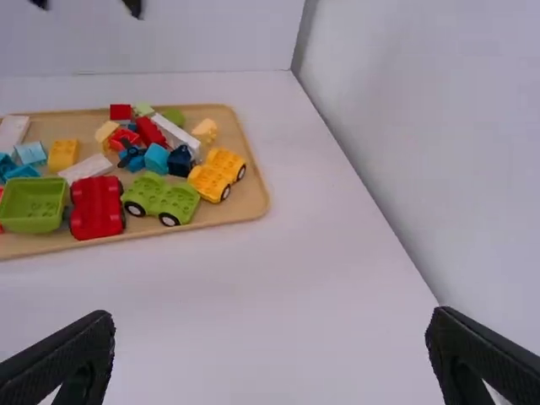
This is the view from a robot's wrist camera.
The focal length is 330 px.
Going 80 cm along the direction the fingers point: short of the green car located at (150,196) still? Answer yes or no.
No.
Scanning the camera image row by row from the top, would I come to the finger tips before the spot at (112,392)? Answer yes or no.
Yes.
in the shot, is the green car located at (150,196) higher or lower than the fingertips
Higher.
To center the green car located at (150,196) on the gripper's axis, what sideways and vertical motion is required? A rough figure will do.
Left by 16 cm; down by 11 cm.
